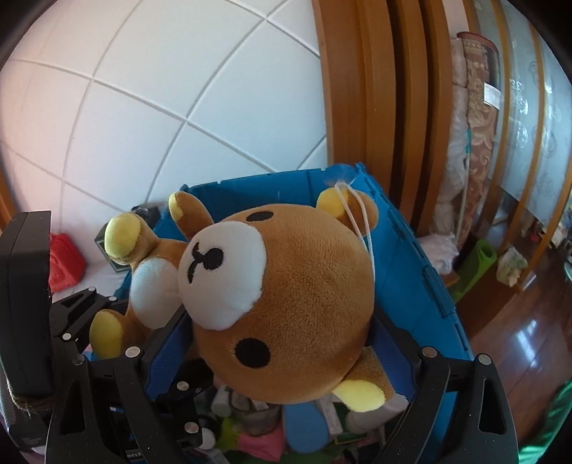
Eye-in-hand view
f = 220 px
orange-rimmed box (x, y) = no orange-rimmed box visible
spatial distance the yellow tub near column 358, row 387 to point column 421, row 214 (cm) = not found
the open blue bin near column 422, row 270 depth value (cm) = 20.6
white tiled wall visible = true
